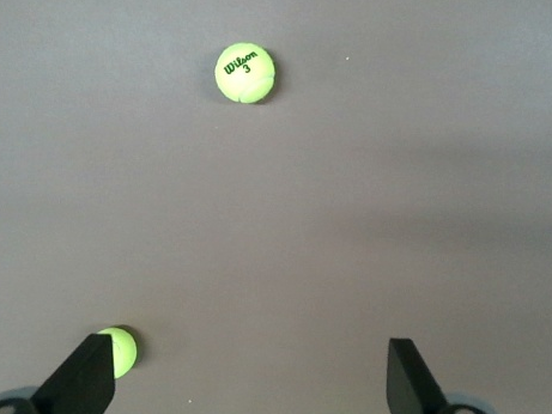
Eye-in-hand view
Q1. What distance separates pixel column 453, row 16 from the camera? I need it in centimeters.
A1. around 53.1 cm

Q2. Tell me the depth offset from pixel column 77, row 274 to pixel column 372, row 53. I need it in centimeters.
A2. around -10.5 cm

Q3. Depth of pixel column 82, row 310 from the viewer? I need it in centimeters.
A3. around 66.8 cm

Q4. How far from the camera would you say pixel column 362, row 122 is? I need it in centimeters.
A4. around 57.1 cm

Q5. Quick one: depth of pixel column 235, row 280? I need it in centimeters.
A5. around 63.7 cm

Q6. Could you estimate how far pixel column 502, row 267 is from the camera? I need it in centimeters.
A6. around 60.3 cm

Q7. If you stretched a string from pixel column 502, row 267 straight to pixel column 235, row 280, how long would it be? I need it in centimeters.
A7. around 35.3 cm

